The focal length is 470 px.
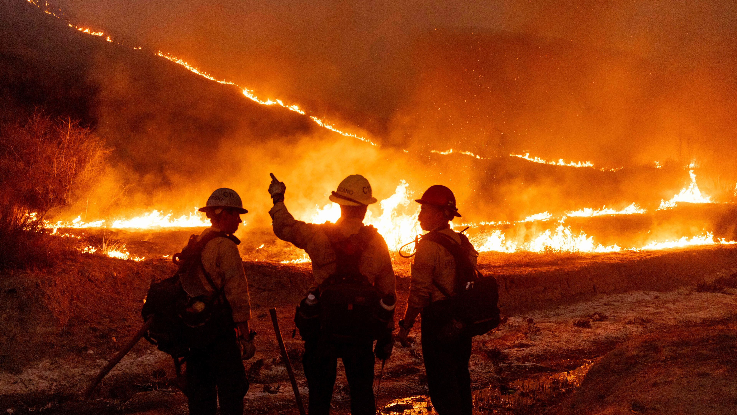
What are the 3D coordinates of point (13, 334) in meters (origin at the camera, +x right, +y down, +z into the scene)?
(-5.03, 1.79, 6.61)

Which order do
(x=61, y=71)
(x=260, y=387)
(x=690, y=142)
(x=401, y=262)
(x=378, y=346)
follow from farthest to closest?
(x=690, y=142), (x=61, y=71), (x=401, y=262), (x=260, y=387), (x=378, y=346)

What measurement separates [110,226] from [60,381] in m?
13.4

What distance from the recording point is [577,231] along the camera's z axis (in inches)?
1167

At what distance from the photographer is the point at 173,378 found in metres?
6.10

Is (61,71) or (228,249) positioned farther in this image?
(61,71)

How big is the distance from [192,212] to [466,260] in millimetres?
23489

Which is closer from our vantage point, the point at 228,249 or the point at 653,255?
the point at 228,249

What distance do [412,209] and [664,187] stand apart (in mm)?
34465

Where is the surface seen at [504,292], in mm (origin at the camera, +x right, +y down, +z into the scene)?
(3252, 2040, 11164)

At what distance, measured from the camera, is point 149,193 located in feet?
86.9

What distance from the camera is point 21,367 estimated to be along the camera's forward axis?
6082 mm

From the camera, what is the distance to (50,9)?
58281mm

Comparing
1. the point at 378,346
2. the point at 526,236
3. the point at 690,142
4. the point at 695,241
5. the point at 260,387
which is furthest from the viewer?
the point at 690,142

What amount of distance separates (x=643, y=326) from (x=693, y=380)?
516cm

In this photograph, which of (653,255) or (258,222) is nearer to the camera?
(653,255)

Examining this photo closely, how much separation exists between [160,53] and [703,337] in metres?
53.1

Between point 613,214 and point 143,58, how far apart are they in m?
42.8

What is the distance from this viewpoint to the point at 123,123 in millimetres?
30688

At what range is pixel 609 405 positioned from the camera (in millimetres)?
5020

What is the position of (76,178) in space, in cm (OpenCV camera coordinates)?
(-1197, -119, 1914)

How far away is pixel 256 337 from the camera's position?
24.8ft

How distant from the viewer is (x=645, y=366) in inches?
238
